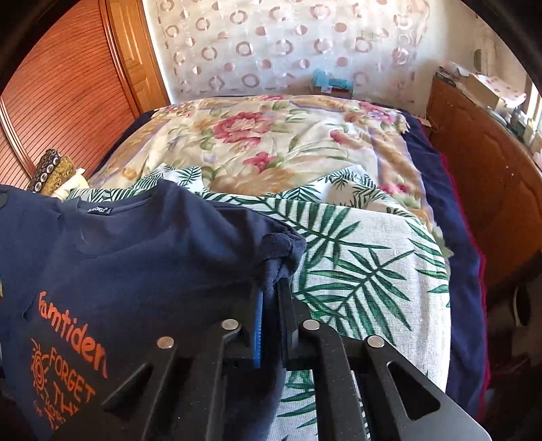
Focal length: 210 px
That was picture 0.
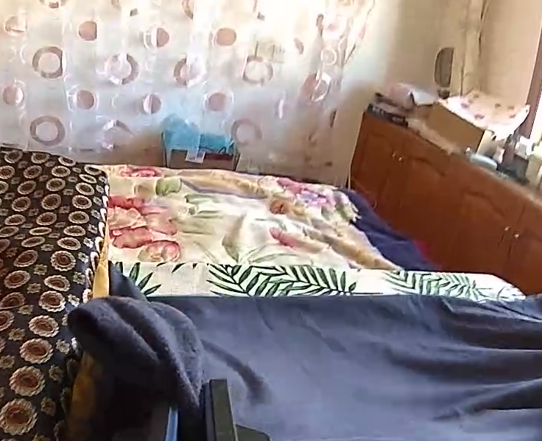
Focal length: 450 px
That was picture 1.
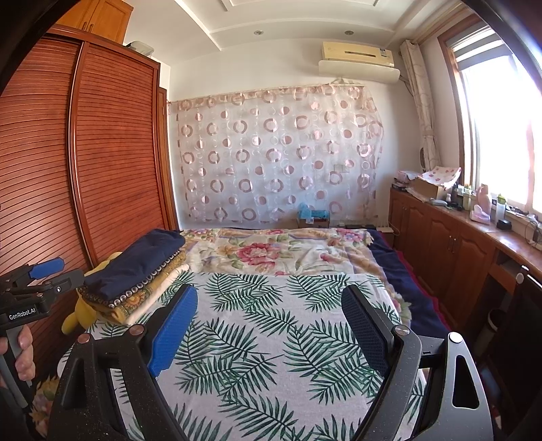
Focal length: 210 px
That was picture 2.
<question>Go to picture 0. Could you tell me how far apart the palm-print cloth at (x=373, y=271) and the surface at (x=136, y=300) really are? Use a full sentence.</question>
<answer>The distance separating the palm-print cloth at (x=373, y=271) and the surface at (x=136, y=300) is roughly 16.9cm.</answer>
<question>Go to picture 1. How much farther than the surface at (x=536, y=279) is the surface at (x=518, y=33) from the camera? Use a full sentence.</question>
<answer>Subtracting the depth of the surface at (x=536, y=279) from that of the surface at (x=518, y=33) gives 45.1cm.</answer>
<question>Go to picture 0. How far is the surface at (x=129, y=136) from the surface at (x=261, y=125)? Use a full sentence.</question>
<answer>The vector from the surface at (x=129, y=136) to the surface at (x=261, y=125) has a length of 66.1cm.</answer>
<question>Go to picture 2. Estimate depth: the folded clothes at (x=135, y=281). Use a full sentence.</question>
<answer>The folded clothes at (x=135, y=281) lies at roughly 39.4cm from the camera.</answer>
